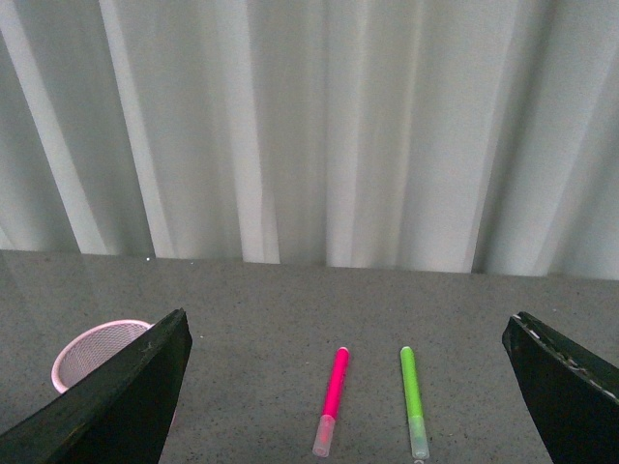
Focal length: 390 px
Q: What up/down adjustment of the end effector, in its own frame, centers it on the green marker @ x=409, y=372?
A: down by 27.8 cm
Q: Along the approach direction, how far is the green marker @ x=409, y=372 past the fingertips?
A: around 22.1 cm
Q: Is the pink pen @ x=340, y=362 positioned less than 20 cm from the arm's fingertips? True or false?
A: false
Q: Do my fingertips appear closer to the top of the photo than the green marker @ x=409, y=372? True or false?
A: true
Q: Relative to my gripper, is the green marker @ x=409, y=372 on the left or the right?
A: right
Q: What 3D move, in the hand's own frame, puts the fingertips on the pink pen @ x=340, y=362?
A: right by 2.7 cm, then down by 27.9 cm, then forward by 23.6 cm
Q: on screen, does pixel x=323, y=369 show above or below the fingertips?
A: below
